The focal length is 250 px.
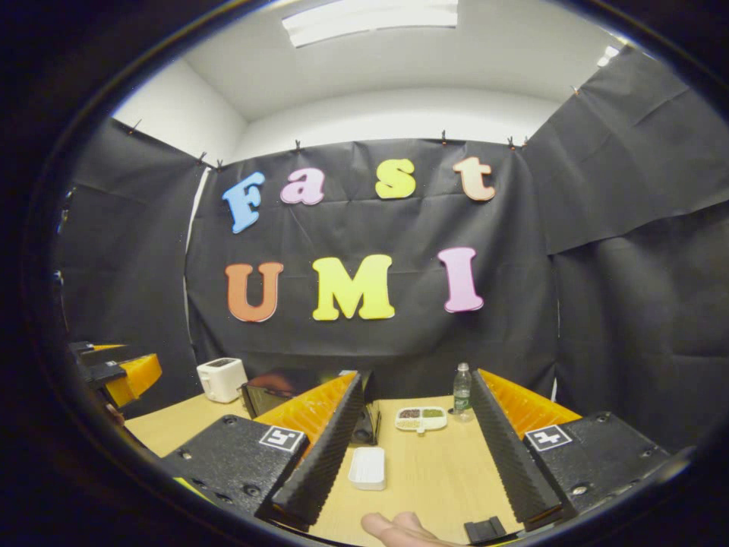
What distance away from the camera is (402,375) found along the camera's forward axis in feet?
3.098

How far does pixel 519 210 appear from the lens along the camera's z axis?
92.1cm

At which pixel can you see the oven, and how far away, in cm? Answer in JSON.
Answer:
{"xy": [272, 384], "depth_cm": 58.1}

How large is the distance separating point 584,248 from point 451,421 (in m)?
0.840

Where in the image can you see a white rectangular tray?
(367,467)

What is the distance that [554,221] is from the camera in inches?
30.98

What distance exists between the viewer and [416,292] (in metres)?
0.988

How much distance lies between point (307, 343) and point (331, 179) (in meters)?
0.876

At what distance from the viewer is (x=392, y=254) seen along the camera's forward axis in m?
1.041

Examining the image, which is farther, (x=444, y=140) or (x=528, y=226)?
(x=444, y=140)

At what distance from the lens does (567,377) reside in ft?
2.186

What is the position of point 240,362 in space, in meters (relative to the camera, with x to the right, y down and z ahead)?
(-0.562, 0.426, 0.905)

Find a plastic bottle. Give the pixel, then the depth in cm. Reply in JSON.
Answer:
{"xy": [462, 391], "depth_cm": 57.9}

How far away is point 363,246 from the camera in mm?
1067

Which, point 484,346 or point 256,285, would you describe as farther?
point 256,285

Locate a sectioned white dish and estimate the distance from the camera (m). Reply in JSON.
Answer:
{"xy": [421, 418], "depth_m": 0.612}

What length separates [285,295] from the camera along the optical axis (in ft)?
3.477

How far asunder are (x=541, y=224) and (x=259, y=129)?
214.3 centimetres

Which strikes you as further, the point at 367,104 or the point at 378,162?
the point at 367,104

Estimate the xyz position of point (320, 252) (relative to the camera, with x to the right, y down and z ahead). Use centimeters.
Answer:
(-20.3, -10.6, 109.2)

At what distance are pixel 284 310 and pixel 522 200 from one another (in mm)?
1240
